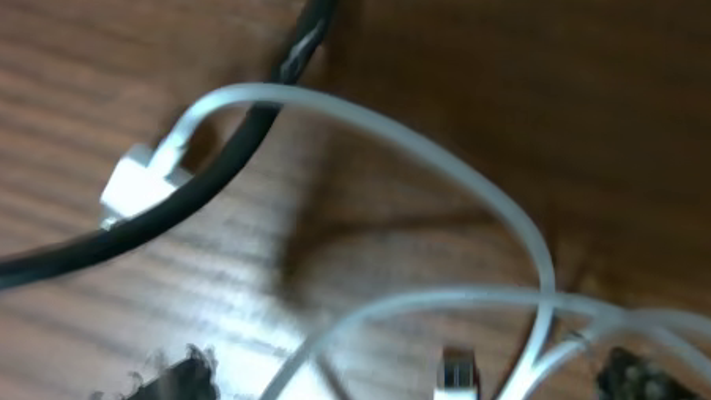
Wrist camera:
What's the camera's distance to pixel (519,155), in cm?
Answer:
10.7
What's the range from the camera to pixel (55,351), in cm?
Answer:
13.1
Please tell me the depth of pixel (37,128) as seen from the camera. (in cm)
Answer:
11.9
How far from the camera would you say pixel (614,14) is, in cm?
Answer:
10.0
